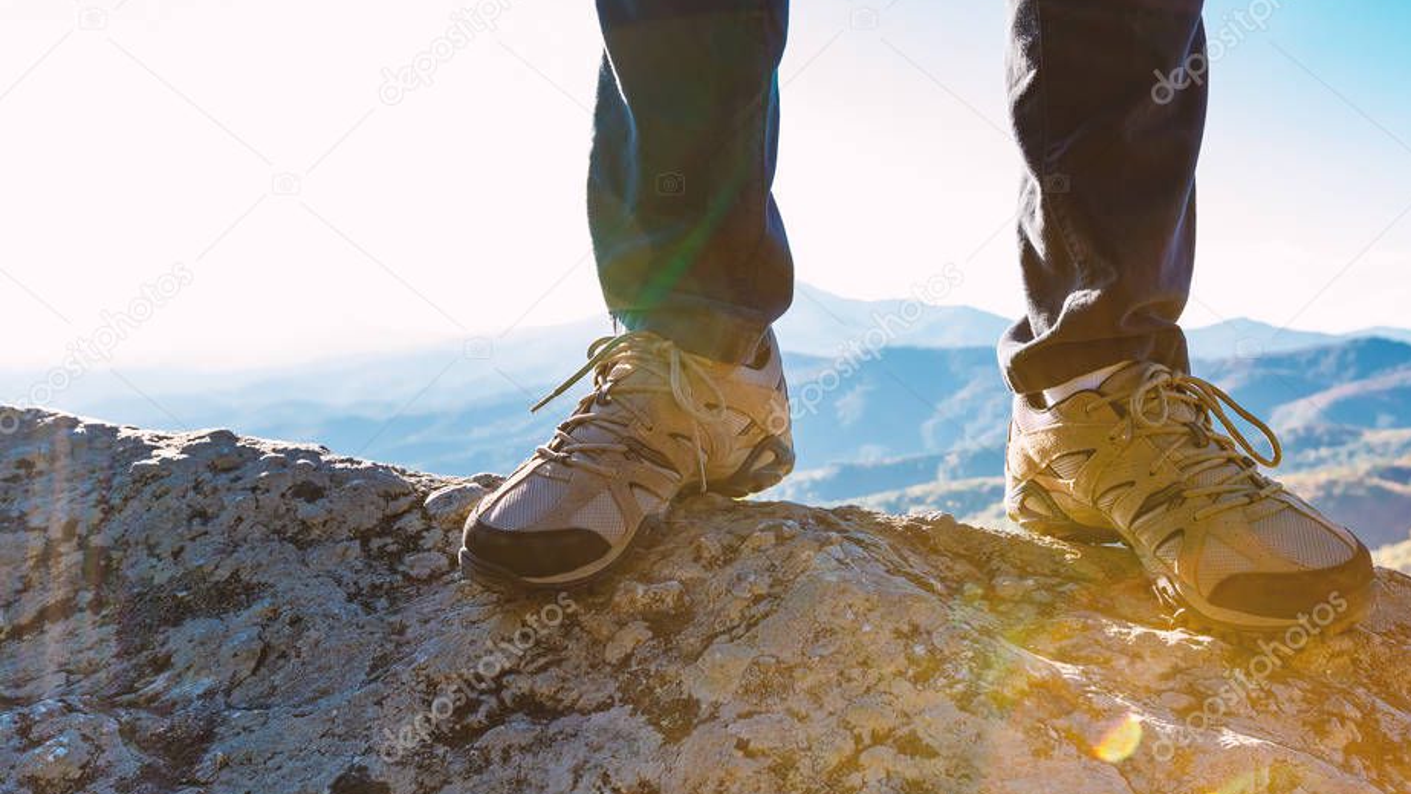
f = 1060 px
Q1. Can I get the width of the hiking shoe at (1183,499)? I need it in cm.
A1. Roughly 13.0 cm.

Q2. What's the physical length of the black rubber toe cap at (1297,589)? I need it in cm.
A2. Approximately 10.0 cm.

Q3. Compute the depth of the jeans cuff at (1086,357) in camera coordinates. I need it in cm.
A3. It's about 75.9 cm away.

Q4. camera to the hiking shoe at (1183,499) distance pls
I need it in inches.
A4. That's 28.0 in.

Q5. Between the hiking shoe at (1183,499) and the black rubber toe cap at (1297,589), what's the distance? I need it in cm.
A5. About 9.3 cm.

